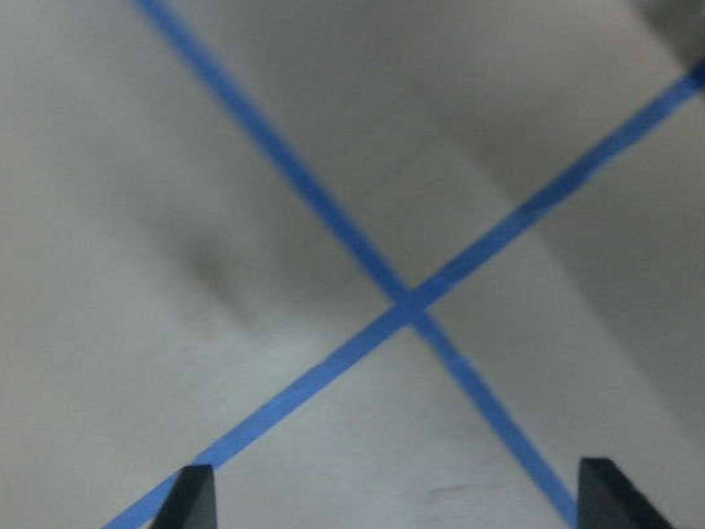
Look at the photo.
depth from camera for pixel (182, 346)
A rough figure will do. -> 254 mm.
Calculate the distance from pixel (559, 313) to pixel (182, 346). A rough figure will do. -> Estimated: 164 mm.
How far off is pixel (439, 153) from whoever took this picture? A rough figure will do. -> That's 253 mm.
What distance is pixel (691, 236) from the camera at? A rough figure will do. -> Roughly 263 mm from the viewpoint.
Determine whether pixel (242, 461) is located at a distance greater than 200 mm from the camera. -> Yes
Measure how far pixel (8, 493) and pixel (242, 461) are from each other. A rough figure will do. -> They're about 102 mm apart.
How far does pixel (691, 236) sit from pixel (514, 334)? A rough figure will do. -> Around 89 mm, point to point.
